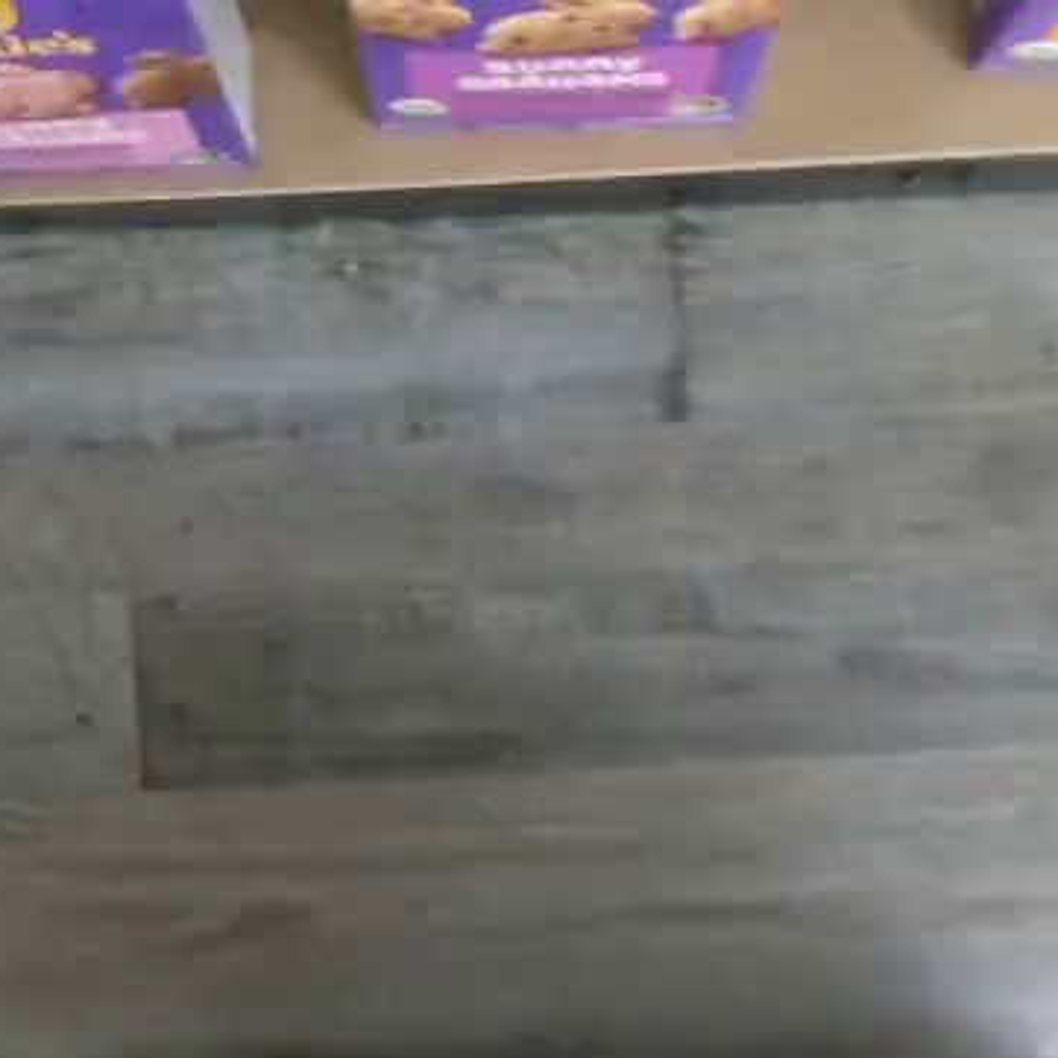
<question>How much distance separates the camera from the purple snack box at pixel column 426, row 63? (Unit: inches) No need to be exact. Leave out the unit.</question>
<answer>24</answer>
